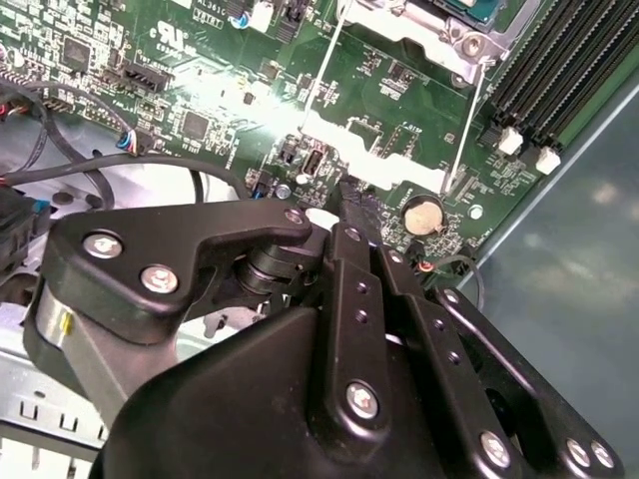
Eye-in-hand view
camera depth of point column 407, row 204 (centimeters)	20.5
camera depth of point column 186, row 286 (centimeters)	7.2
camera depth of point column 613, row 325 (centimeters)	20.7
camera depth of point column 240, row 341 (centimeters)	7.1
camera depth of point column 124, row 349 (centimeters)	6.7
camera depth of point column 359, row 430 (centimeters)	5.8
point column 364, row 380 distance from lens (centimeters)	6.6
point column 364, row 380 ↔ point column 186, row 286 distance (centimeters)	3.6
